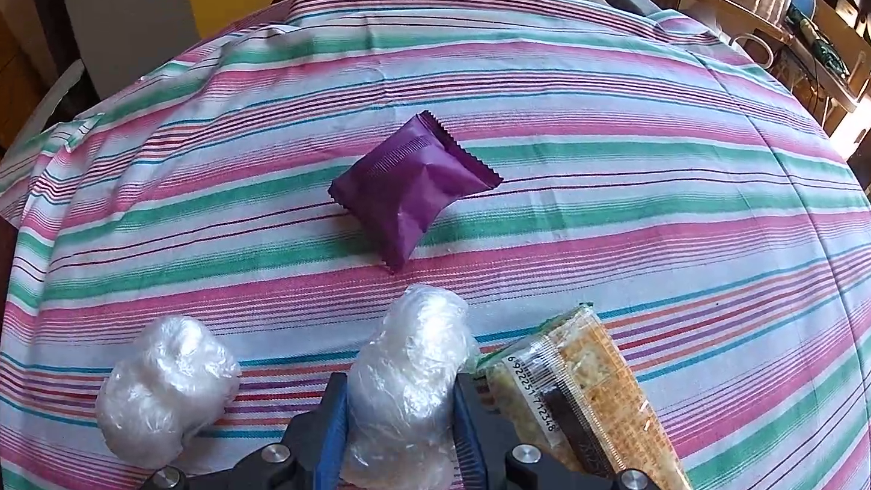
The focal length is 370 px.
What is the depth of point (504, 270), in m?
0.156
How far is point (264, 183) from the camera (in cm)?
19.2
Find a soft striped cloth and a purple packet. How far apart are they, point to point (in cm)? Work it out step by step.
Soft striped cloth: pixel (672, 191), depth: about 16.7 cm
Purple packet: pixel (419, 169), depth: about 14.6 cm
Gap in the image plane: about 15.1 cm
Depth gap = 16.7 - 14.6 = 2.1 cm
Straight-line distance = sqrt(gap in the image plane^2 + depth gap^2) = sqrt(15.1^2 + 2.1^2) = 15.2 cm
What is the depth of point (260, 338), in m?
0.152
